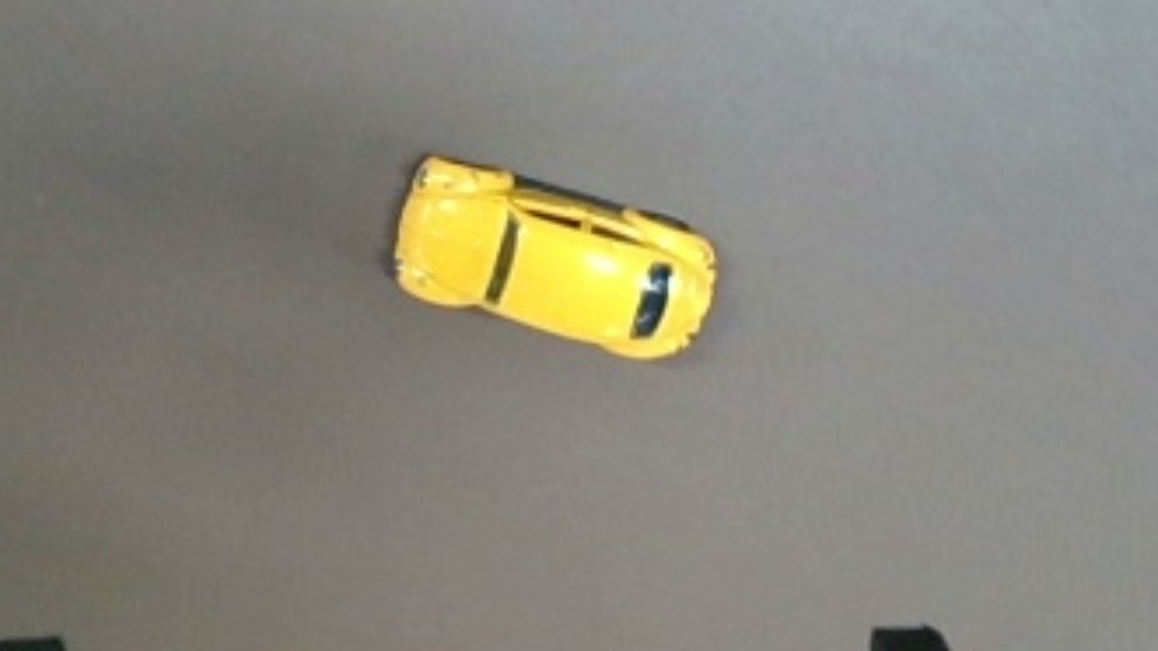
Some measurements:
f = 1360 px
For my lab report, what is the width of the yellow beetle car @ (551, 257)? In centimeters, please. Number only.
4.4
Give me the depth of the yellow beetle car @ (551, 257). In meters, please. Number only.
0.427
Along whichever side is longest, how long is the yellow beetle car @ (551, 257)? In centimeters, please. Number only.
10.1
